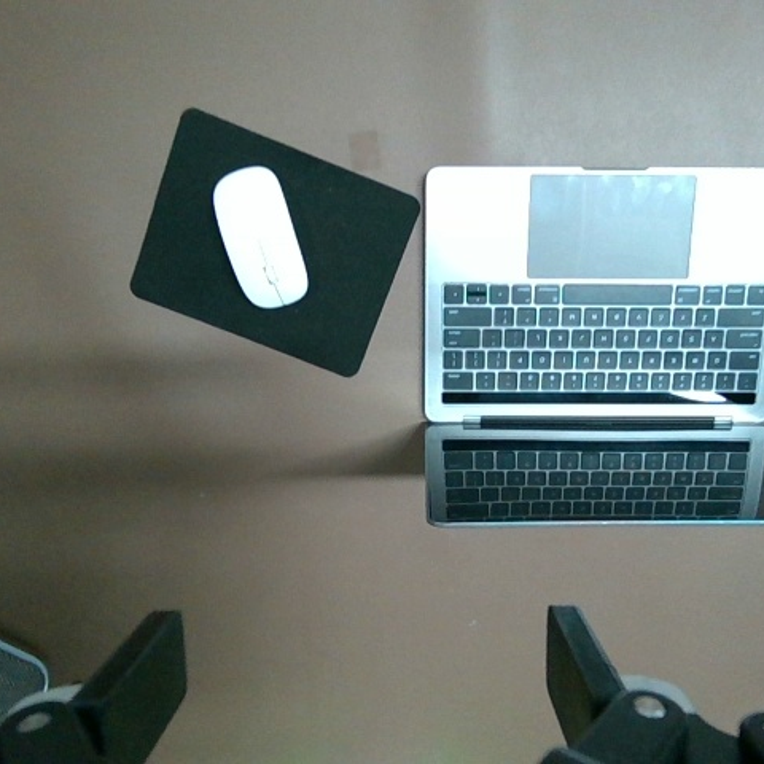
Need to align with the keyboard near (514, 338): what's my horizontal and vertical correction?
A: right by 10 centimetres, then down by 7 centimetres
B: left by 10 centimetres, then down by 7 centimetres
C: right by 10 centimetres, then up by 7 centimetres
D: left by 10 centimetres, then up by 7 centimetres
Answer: C
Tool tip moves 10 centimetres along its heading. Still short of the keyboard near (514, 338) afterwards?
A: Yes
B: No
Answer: A
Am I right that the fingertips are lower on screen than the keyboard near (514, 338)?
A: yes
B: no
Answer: A
